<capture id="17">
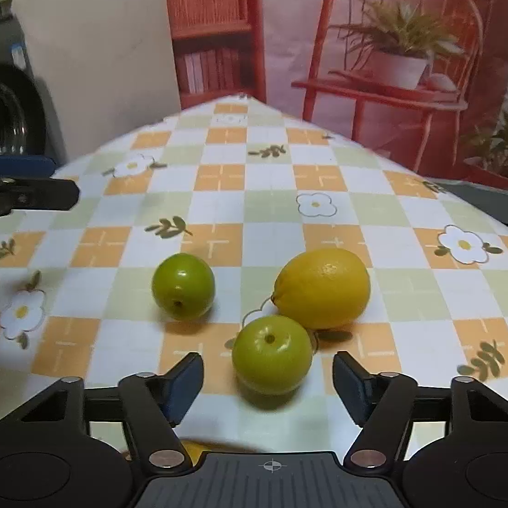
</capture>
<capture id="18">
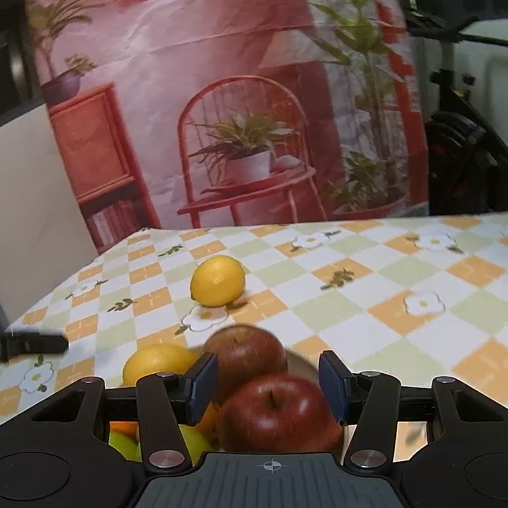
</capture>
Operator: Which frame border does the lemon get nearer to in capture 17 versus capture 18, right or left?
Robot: Right.
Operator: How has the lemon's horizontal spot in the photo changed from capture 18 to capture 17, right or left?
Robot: Right.
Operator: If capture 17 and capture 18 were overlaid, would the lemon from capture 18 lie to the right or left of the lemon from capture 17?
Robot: Left.
